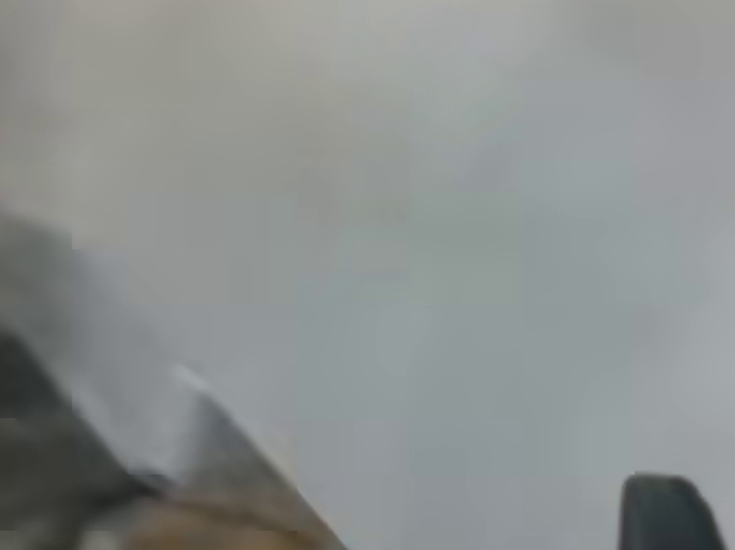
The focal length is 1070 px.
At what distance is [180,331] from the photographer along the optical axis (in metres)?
0.49

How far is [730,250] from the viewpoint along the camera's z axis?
0.912ft

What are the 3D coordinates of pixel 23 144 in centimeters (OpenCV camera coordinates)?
(-18.7, -7.1, 59.2)

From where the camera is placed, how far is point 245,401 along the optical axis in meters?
0.46

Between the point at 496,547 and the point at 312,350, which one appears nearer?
the point at 496,547

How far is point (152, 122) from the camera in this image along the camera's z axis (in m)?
0.49

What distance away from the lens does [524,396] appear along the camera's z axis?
13.33 inches

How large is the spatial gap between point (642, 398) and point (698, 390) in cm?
1.9

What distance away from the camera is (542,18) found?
0.32m

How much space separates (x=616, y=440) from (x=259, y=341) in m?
0.18

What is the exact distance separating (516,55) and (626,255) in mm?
71

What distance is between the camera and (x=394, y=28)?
36.4cm

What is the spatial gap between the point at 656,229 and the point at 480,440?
10.1 centimetres

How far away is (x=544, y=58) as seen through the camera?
12.46 inches

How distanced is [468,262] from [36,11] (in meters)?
0.32

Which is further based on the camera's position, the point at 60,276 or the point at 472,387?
the point at 60,276

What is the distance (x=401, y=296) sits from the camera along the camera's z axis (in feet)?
1.24

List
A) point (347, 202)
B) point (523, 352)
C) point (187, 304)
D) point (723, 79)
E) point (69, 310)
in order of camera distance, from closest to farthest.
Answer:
point (723, 79) → point (523, 352) → point (347, 202) → point (187, 304) → point (69, 310)

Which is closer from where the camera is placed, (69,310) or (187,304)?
(187,304)

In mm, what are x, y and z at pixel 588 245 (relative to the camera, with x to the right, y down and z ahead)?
(65, -9, 312)

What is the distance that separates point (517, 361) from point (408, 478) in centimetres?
7.4

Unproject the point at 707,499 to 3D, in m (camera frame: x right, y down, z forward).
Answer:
(0.094, 0.062, 0.294)

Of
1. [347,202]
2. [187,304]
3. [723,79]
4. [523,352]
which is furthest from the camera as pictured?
[187,304]
